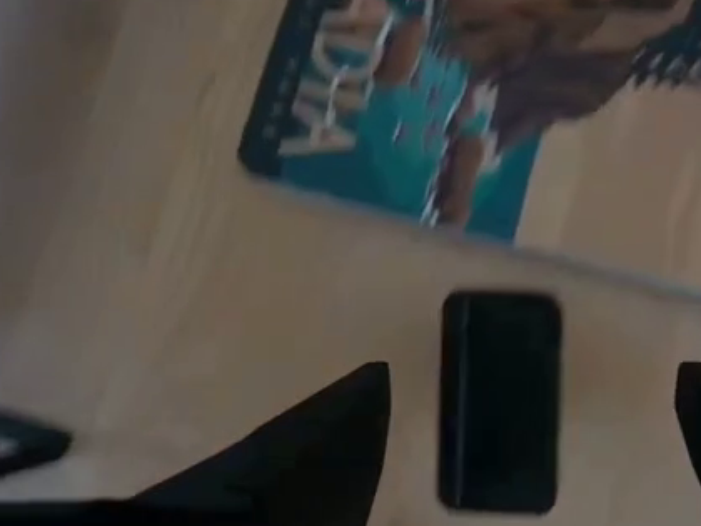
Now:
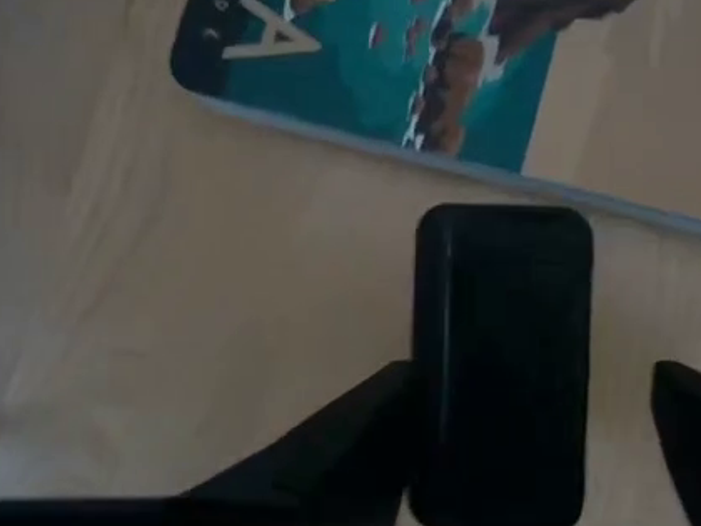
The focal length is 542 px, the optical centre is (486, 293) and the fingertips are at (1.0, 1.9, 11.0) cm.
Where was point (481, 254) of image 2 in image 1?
[488, 327]
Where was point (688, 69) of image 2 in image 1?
[644, 159]
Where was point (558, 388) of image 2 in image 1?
[540, 415]
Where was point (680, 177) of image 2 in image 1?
[638, 245]
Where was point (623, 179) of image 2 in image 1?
[595, 247]
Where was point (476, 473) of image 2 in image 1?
[483, 473]
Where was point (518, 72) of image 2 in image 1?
[512, 162]
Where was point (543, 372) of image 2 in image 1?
[530, 405]
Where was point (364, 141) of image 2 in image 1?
[392, 216]
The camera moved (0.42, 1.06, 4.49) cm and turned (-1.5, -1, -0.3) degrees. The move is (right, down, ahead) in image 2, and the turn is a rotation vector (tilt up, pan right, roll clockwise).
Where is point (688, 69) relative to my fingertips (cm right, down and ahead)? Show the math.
Same point in image 1: (644, 159)
Lens distortion: small
Corrected for the turn = (644, 159) rotated by (1.5, 1, 0.3) degrees = (656, 144)
Disparity in y = 144 - 69 = 75 px
Pixels from centre = 144 - 293 = -149 px
Depth = (focal length × move down - pixels from centre × move ahead) / disparity = (542 × 1.06 - (-149) × 4.49) / 75 = (574.52 - (-669.01)) / 75 = 1243.53 / 75 = 16.6 cm
Right of the camera = (x - centre x) × depth / focal length = (688 - 486) × 16.6 / 542 = 6.2 cm
Down from the camera = (y - centre y) × depth / focal length = (69 - 293) × 16.6 / 542 = -6.9 cm
Offset = (right, down, depth) - fingertips = (6.2, -6.9, 16.6) - (1.0, 1.9, 11.0) = (5.2, -8.8, 5.6) cm
Between the fingers? no
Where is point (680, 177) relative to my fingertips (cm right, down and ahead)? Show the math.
Same point in image 1: (638, 245)
Lens distortion: small
Corrected for the turn = (638, 245) rotated by (1.5, 1, 0.3) degrees = (649, 231)
Disparity in y = 231 - 177 = 54 px
Pixels from centre = 231 - 293 = -62 px
Depth = (focal length × move down - pixels from centre × move ahead) / disparity = (542 × 1.06 - (-62) × 4.49) / 54 = (574.52 - (-278.38)) / 54 = 852.9 / 54 = 15.8 cm
Right of the camera = (x - centre x) × depth / focal length = (680 - 486) × 15.8 / 542 = 5.7 cm
Down from the camera = (y - centre y) × depth / focal length = (177 - 293) × 15.8 / 542 = -3.4 cm
Offset = (right, down, depth) - fingertips = (5.7, -3.4, 15.8) - (1.0, 1.9, 11.0) = (4.7, -5.3, 4.8) cm
Between the fingers? no
